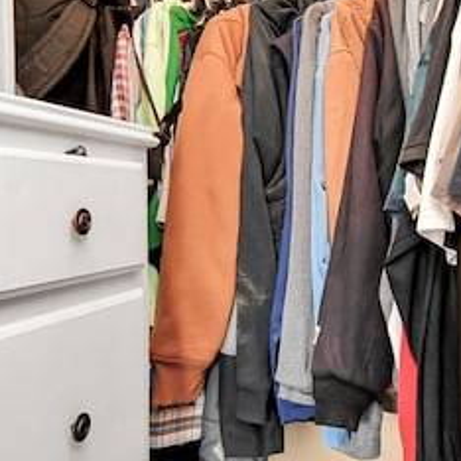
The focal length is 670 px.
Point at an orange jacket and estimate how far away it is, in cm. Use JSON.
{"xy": [201, 215], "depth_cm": 134.7}
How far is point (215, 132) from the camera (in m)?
1.36
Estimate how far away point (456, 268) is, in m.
1.10
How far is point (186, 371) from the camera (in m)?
1.32
